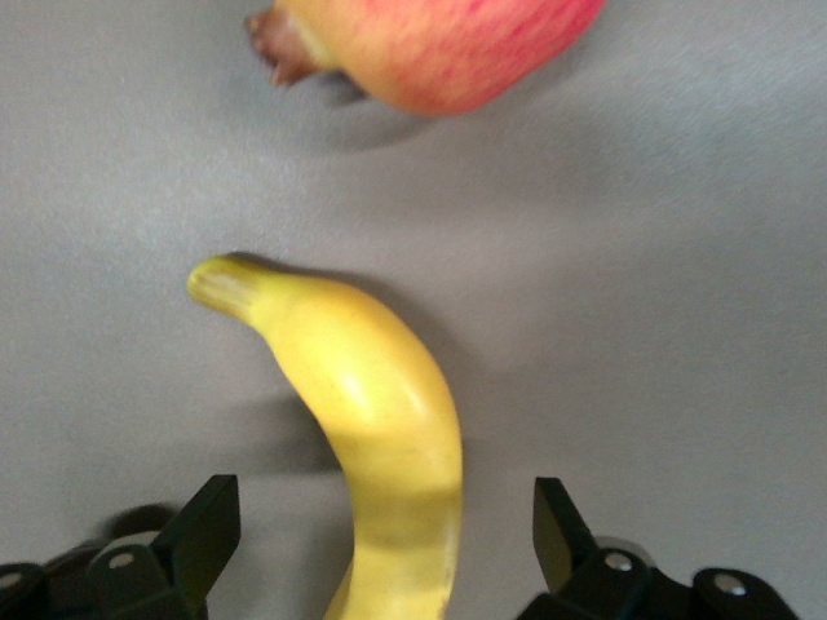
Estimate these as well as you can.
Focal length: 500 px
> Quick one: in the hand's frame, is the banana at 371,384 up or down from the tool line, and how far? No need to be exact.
up: 5 cm
